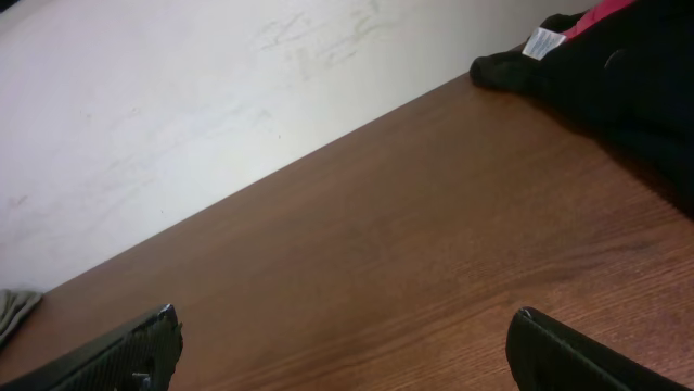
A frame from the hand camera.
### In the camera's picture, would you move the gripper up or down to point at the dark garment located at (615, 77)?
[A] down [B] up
B

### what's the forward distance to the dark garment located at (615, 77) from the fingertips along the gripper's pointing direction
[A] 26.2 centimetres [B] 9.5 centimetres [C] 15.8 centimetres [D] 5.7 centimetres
A

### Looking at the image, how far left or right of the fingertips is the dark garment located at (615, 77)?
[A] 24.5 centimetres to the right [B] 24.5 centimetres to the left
A

